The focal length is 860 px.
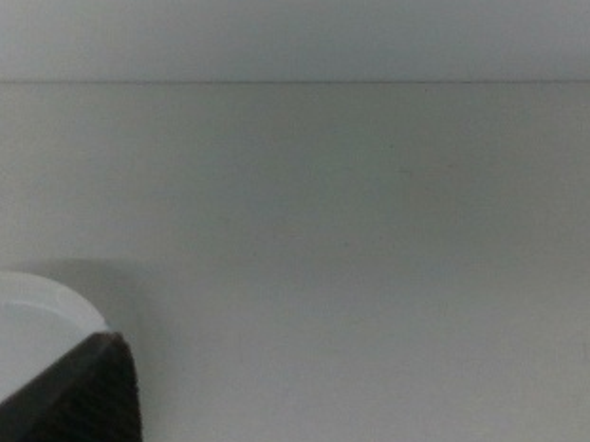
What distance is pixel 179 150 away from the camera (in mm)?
639

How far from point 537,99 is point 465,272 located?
0.173 meters

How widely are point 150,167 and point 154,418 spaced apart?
0.668 feet

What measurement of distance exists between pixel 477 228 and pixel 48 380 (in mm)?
483

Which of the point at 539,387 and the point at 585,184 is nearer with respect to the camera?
the point at 539,387

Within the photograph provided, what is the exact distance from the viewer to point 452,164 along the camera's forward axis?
60.1 cm

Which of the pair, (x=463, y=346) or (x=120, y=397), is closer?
(x=120, y=397)

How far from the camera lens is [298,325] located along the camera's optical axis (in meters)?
0.529

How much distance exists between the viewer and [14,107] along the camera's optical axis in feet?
2.267

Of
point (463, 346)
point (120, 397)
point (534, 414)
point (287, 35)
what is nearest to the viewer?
point (120, 397)

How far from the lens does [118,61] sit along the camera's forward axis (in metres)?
0.676

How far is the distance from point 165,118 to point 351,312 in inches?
9.17

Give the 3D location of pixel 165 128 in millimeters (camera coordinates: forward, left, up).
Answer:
(658, 99, 71)

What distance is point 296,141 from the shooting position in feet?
2.079

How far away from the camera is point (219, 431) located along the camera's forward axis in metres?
0.488

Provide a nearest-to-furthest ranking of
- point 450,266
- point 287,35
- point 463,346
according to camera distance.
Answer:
1. point 463,346
2. point 450,266
3. point 287,35

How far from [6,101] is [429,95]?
13.28 inches

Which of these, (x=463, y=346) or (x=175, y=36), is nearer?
(x=463, y=346)

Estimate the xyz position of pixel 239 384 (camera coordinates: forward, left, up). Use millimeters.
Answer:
(507, 32, -95)

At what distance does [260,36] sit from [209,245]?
17.1cm

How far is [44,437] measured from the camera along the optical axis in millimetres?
92

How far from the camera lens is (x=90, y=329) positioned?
1.760ft

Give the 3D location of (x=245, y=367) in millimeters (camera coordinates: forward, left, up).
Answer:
(514, 29, -86)
